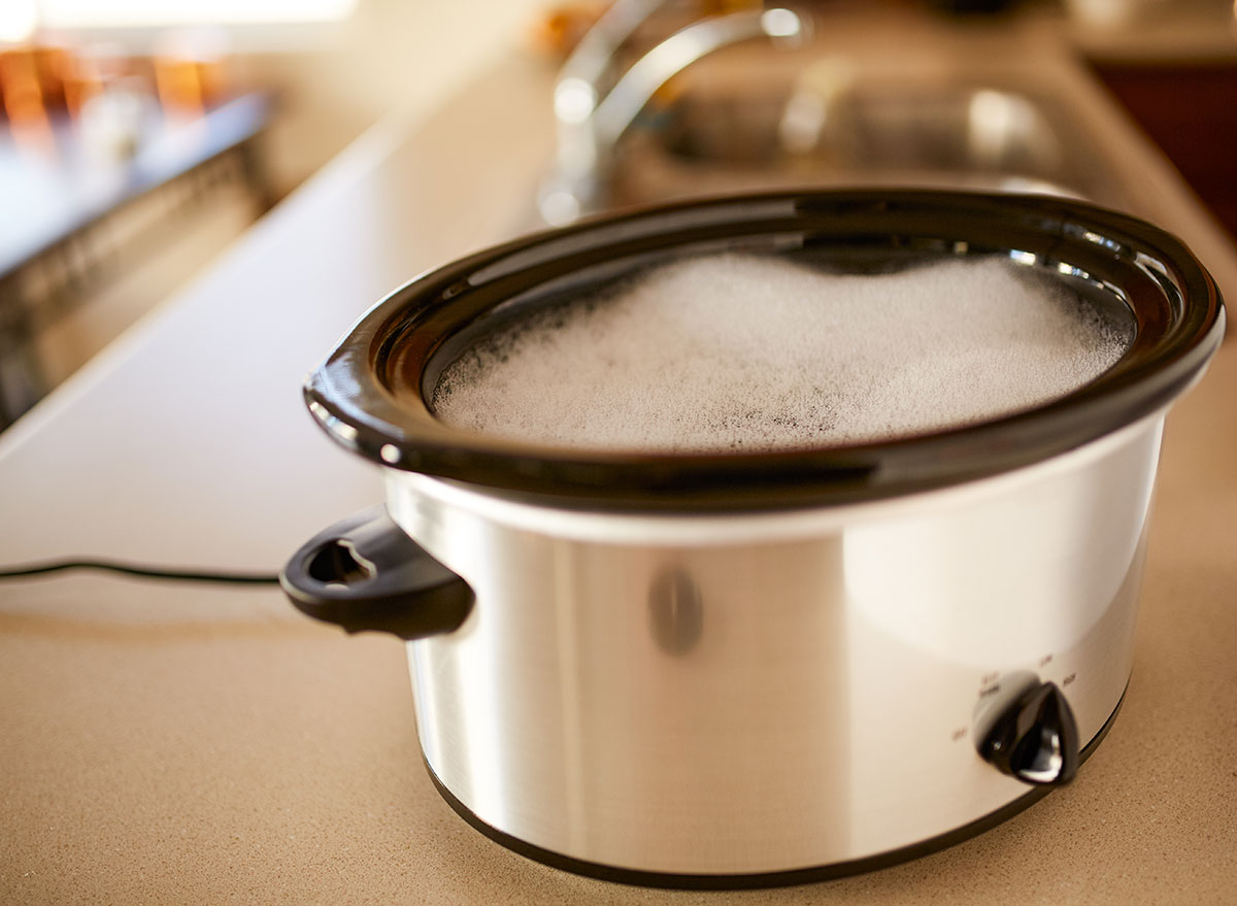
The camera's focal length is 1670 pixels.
- real distance the black base of slow cooker at x=767, y=875 to the slow cooker at x=757, y=562: 13 cm
- depth to the black base of slow cooker at x=767, y=875: 61 cm
- estimated depth of the slow cooker at x=757, y=562: 55 cm
